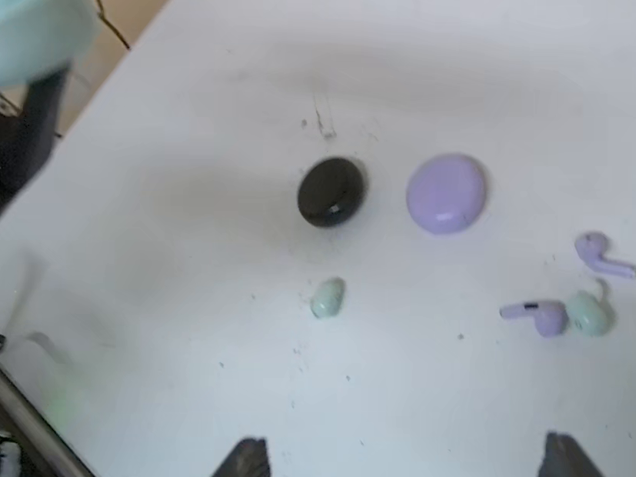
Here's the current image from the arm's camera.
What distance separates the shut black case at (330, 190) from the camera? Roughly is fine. 35 cm
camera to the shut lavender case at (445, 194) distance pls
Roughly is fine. 30 cm
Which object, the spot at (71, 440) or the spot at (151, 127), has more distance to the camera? the spot at (151, 127)
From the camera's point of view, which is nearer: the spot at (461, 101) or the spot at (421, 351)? the spot at (421, 351)
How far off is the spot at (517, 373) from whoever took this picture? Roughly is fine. 26 cm
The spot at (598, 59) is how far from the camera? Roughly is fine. 31 cm
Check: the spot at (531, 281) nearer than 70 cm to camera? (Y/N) Y
